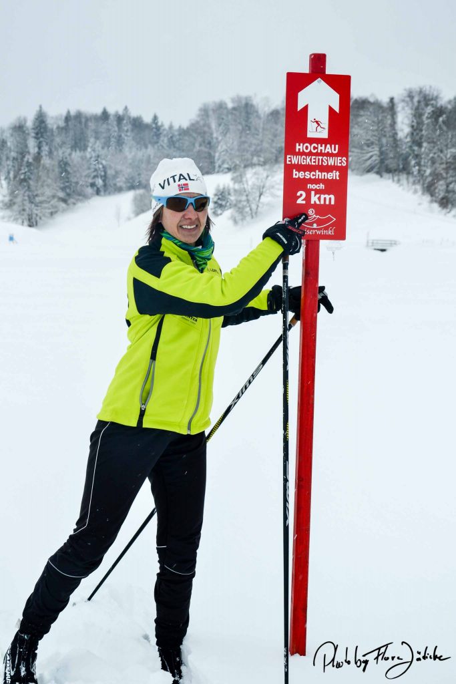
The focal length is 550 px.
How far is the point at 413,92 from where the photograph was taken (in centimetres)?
5269

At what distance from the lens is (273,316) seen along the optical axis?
33.2 ft

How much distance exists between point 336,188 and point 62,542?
7.69 ft

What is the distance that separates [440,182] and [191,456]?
45.0 meters

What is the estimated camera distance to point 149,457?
1.98m

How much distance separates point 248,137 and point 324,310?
51042 millimetres

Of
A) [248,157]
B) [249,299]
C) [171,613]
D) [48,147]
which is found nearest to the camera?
[249,299]

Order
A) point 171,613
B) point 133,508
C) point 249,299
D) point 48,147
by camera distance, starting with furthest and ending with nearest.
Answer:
point 48,147 > point 133,508 > point 171,613 > point 249,299

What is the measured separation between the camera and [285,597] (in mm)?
2090

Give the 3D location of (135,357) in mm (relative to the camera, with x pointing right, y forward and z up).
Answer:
(-339, 2012, -58)

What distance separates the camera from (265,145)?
53.4 m

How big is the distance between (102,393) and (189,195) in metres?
3.89

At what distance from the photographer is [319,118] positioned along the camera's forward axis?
208cm

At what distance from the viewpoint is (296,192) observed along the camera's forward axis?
2115mm

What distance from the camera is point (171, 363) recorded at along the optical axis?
1.99 metres

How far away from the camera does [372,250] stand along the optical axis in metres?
21.3

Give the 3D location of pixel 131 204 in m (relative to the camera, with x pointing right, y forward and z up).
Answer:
(-11.50, 65.38, 16.42)

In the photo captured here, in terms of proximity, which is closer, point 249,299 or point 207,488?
point 249,299

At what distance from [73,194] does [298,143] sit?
72.0 m

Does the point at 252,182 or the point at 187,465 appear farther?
the point at 252,182

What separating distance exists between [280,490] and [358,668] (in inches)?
56.7

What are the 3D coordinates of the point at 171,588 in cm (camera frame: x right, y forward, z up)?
(-23, 221, -99)

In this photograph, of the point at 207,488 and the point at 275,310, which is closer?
the point at 275,310
